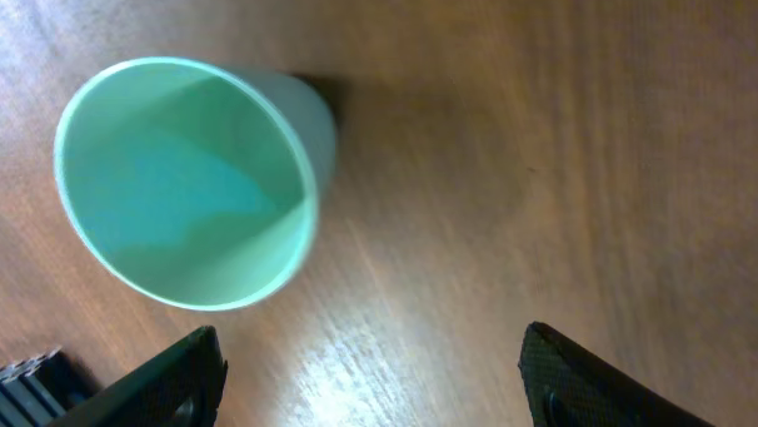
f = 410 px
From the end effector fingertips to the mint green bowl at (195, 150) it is 11.6cm.
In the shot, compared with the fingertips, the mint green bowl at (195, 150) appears higher.
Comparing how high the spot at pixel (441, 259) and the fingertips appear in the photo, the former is higher.
